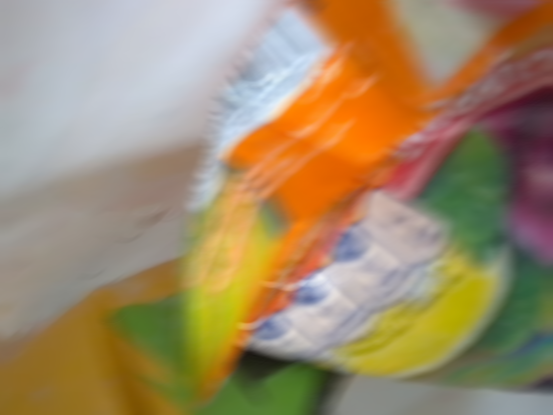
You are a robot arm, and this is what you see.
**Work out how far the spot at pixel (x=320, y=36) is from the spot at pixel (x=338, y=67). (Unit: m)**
Approximately 0.005 m.

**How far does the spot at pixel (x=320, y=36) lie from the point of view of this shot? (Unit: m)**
I'd say 0.059 m.

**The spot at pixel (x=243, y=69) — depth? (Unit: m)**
Depth: 0.062 m.

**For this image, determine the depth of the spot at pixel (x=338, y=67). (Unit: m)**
The depth is 0.059 m.

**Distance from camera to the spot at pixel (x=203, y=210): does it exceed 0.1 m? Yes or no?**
no

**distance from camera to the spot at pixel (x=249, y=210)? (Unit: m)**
Around 0.064 m.

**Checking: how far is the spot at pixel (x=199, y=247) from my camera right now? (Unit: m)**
The depth is 0.068 m.

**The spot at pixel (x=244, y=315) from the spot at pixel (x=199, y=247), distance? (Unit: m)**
Best guess: 0.014 m.

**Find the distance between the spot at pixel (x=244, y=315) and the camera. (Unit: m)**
Somewhere near 0.066 m.

